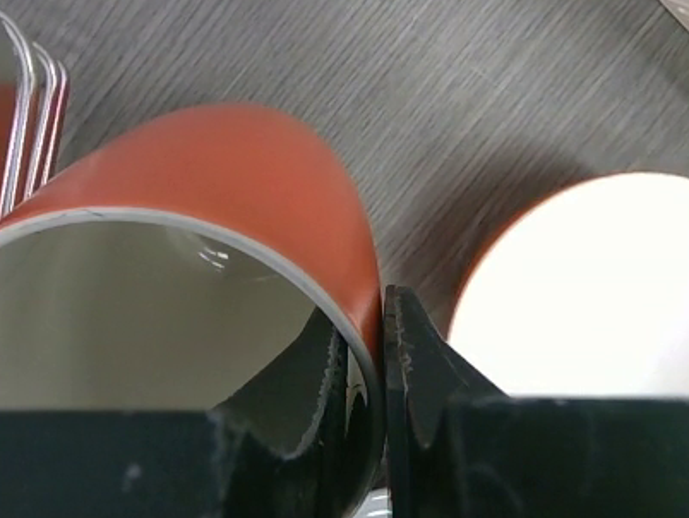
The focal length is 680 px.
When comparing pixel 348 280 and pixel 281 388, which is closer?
pixel 281 388

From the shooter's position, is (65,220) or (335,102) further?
(335,102)

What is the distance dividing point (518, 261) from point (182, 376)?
10.1cm

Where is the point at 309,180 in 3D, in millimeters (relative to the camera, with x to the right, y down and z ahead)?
(-7, -17, 143)

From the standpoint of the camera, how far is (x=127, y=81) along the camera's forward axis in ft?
0.75

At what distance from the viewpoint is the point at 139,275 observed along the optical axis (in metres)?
0.18

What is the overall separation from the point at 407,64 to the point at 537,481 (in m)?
0.22

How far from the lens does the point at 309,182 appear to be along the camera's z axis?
142 mm

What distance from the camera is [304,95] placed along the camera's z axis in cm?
23.3

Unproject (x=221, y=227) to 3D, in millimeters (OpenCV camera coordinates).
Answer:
(-19, -5, 108)

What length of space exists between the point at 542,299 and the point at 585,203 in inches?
1.39

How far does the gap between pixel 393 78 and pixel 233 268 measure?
0.290ft

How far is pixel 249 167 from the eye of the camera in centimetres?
13.4

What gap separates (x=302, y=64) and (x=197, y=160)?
112 millimetres

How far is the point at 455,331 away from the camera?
201mm

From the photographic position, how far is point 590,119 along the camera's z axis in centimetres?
24.3

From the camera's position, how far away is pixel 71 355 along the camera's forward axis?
16.2 centimetres

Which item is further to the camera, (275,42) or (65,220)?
(275,42)

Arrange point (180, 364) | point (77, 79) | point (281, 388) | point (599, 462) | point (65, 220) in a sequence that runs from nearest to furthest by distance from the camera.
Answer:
point (599, 462) < point (281, 388) < point (65, 220) < point (180, 364) < point (77, 79)

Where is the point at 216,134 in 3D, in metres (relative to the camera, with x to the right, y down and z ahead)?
(-0.027, -0.027, 0.146)

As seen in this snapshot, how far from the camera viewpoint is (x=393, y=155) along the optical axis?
0.792 feet

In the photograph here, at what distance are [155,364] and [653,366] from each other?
17.0 centimetres

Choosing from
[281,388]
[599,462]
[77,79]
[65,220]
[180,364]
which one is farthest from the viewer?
[77,79]
